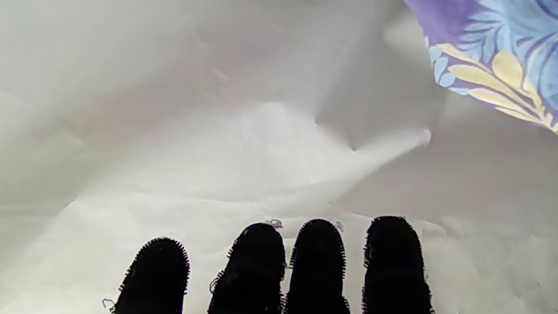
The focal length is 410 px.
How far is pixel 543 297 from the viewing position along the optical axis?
0.942 meters

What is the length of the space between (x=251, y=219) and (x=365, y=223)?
249 millimetres

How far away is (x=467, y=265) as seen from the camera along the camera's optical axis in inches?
36.15

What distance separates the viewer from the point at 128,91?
0.608m

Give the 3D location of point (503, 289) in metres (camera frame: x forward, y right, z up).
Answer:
(0.931, 0.524, -0.309)

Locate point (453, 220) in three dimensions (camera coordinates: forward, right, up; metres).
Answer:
(0.899, 0.393, -0.143)

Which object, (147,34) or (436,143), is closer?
(147,34)

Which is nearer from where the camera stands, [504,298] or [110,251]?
[110,251]

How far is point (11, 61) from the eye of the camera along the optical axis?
1.798 ft

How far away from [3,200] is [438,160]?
80.3cm

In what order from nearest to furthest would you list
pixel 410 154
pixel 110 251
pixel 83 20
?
pixel 83 20 < pixel 110 251 < pixel 410 154

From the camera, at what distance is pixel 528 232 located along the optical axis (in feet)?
2.989

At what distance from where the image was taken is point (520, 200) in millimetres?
903

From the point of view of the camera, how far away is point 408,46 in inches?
30.80

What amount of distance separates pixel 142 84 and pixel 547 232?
921mm

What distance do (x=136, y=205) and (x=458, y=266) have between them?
707 mm

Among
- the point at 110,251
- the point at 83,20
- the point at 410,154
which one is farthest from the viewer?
the point at 410,154

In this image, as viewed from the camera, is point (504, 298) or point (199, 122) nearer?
point (199, 122)

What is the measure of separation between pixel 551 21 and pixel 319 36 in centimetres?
53.8

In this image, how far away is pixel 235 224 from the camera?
2.555ft

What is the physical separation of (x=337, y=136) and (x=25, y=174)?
50.4 centimetres

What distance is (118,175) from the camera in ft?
2.086

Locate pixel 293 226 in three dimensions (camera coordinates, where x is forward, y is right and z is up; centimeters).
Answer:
(83.6, 3.1, -14.2)
